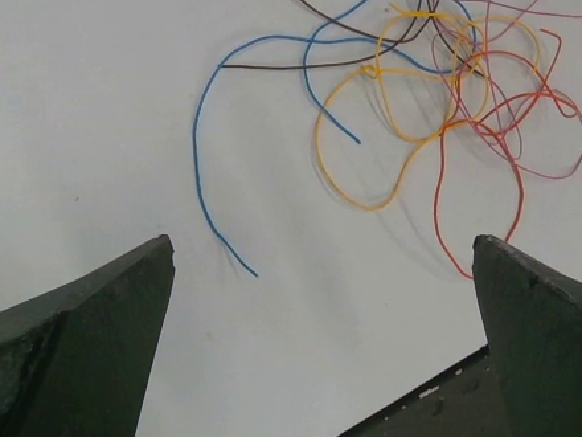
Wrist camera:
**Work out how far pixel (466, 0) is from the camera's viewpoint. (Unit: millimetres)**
383

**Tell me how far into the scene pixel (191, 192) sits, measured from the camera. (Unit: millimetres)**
356

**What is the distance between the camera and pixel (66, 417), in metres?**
0.094

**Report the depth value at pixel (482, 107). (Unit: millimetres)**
369

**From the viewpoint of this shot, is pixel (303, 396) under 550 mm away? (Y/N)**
Y

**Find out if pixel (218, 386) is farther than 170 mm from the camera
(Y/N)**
Y

